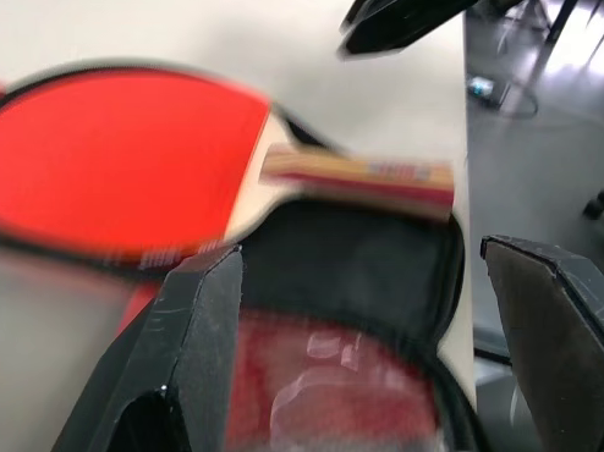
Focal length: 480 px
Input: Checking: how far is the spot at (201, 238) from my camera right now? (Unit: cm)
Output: 21.4 centimetres
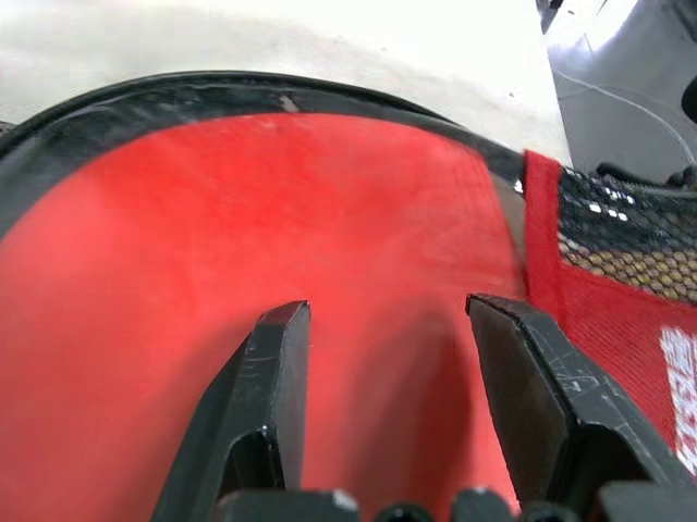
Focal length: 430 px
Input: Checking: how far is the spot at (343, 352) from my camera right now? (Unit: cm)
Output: 10.7 centimetres
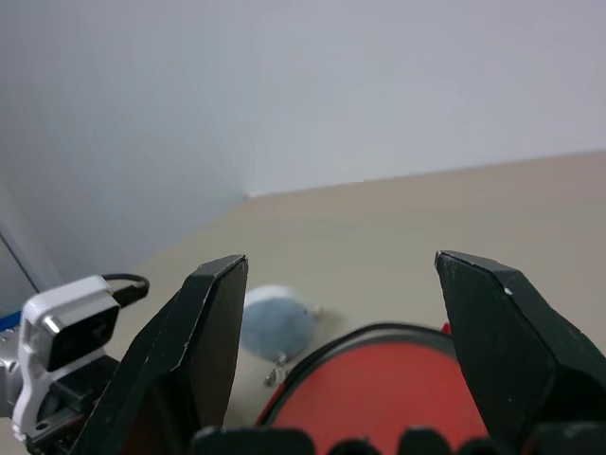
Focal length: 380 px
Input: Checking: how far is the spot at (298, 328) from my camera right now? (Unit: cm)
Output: 34.0 centimetres
